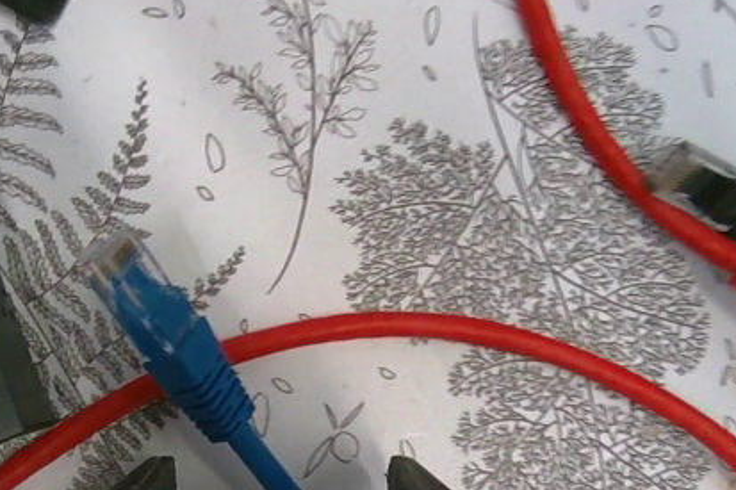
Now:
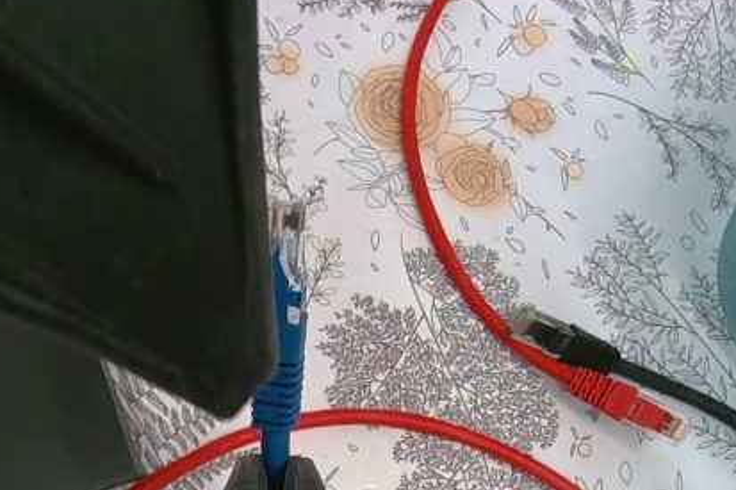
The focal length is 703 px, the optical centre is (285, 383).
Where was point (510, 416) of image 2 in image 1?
[634, 322]
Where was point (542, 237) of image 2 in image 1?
[707, 24]
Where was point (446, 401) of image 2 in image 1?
[535, 299]
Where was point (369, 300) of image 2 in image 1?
[419, 129]
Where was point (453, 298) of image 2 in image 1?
[556, 128]
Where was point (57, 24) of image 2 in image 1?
moved
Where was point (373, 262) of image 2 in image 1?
[427, 65]
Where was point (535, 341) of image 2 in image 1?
[691, 202]
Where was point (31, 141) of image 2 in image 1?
moved
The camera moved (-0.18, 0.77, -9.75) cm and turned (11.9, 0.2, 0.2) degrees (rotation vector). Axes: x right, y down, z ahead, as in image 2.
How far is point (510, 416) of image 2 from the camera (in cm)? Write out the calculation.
Match in image 1: (634, 322)
Lens distortion: small
Without the rotation = (634, 322) rotated by (-11.9, -0.2, -0.2) degrees = (632, 467)
Disparity in x = 632 - 510 = 122 px
Pixels from centre = 632 - 285 = 347 px
Depth = (focal length * move right - pixels from centre * move ahead) / disparity = (703 * (-0.18) - 347 * (-9.75)) / 122 = (-126.54 - (-3383.25)) / 122 = 3256.71 / 122 = 26.7 cm
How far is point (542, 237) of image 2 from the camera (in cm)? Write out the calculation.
Match in image 1: (707, 24)
Lens distortion: small
Without the rotation = (707, 24) rotated by (-11.9, -0.2, -0.2) degrees = (670, 192)
Disparity in x = 670 - 542 = 128 px
Pixels from centre = 670 - 285 = 385 px
Depth = (focal length * move right - pixels from centre * move ahead) / disparity = (703 * (-0.18) - 385 * (-9.75)) / 128 = (-126.54 - (-3753.75)) / 128 = 3627.21 / 128 = 28.3 cm
